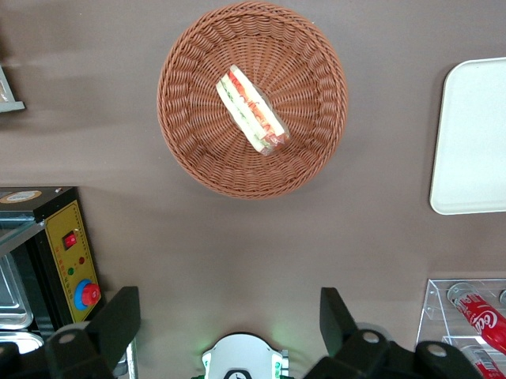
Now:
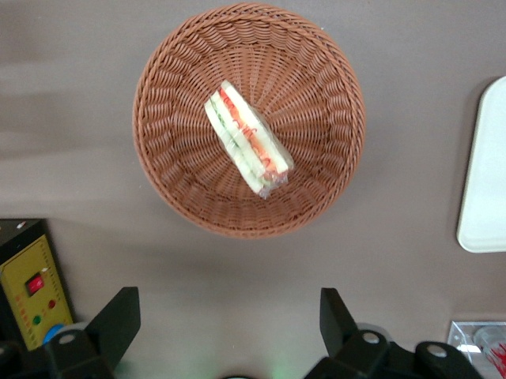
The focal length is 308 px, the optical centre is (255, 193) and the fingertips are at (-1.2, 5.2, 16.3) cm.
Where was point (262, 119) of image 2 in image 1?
[264, 96]
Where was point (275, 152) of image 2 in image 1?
[274, 120]
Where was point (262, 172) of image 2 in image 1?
[263, 135]
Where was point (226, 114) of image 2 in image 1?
[234, 92]
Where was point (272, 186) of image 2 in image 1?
[271, 147]
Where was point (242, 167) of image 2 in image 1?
[247, 132]
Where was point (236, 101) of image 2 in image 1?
[242, 81]
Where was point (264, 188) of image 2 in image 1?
[265, 148]
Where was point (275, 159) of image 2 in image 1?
[274, 125]
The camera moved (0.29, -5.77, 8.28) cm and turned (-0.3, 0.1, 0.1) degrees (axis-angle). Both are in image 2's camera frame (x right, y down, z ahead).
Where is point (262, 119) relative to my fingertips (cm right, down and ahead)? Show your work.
Match in image 1: (264, 96)
Lens distortion: small
Corrected for the turn = (264, 96) rotated by (0.3, -0.1, -0.1) degrees = (263, 94)
Disparity in y = 94 - 119 = -25 px
Pixels from centre = 94 - 193 = -99 px
Depth = (focal length * move down - pixels from centre * move ahead) / disparity = (308 * (-5.77) - (-99) * 8.28) / (-25) = (-1777.16 - (-819.72)) / (-25) = -957.44 / (-25) = 38.3 cm
Right of the camera = (x - centre x) * depth / focal length = (262 - 255) * 38.3 / 308 = 0.9 cm
Down from the camera = (y - centre y) * depth / focal length = (119 - 193) * 38.3 / 308 = -9.2 cm
Offset = (right, down, depth) - fingertips = (0.9, -9.2, 38.3) - (-1.2, 5.2, 16.3) = (2.1, -14.4, 22.0) cm
Would the fingertips close on that exact spot? no
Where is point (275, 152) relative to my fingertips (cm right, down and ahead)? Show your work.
Match in image 1: (274, 120)
Lens distortion: small
Corrected for the turn = (274, 120) rotated by (0.3, -0.1, -0.1) degrees = (273, 118)
Disparity in y = 118 - 152 = -34 px
Pixels from centre = 118 - 193 = -75 px
Depth = (focal length * move down - pixels from centre * move ahead) / disparity = (308 * (-5.77) - (-75) * 8.28) / (-34) = (-1777.16 - (-621)) / (-34) = -1156.16 / (-34) = 34.0 cm
Right of the camera = (x - centre x) * depth / focal length = (275 - 255) * 34.0 / 308 = 2.2 cm
Down from the camera = (y - centre y) * depth / focal length = (152 - 193) * 34.0 / 308 = -4.5 cm
Offset = (right, down, depth) - fingertips = (2.2, -4.5, 34.0) - (-1.2, 5.2, 16.3) = (3.4, -9.7, 17.7) cm
Would the fingertips close on that exact spot? no
